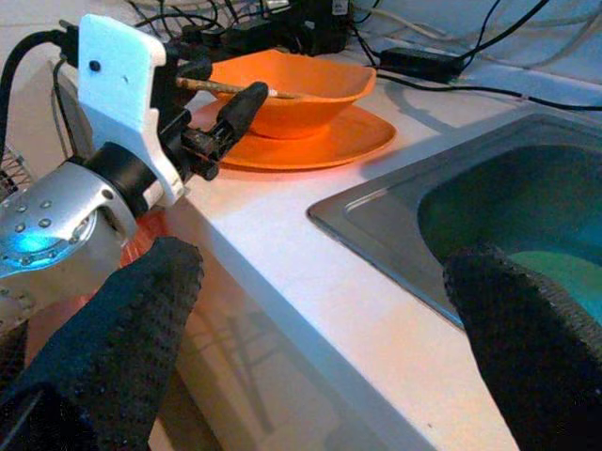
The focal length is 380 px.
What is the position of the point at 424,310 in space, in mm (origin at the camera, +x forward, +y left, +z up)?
(220, -72, -52)

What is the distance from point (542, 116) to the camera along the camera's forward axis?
482mm

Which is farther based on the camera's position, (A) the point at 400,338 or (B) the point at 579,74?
(B) the point at 579,74

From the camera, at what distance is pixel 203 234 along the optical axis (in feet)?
1.014

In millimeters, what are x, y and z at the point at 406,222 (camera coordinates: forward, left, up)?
(293, -82, 0)

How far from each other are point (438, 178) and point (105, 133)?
277mm

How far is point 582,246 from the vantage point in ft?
1.531

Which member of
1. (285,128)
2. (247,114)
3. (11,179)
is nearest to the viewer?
(247,114)

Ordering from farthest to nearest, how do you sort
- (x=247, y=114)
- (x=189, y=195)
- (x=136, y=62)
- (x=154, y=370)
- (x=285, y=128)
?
(x=285, y=128), (x=189, y=195), (x=247, y=114), (x=136, y=62), (x=154, y=370)

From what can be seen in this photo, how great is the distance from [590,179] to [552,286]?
18.33 inches

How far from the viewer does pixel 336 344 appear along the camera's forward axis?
0.203 metres

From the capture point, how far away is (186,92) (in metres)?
0.285

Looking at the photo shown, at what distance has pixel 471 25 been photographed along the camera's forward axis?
1.863 ft

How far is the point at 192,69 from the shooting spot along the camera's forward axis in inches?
11.19

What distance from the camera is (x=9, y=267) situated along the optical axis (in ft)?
0.578

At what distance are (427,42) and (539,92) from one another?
0.203 metres

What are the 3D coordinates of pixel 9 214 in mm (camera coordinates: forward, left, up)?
(188, 146, 3)

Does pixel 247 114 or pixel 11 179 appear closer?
pixel 247 114

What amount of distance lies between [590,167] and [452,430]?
1.329 ft

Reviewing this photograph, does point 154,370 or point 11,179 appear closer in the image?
point 154,370

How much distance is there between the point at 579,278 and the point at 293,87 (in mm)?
414

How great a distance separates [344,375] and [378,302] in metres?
0.048

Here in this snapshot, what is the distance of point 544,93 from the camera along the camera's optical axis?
0.525 m
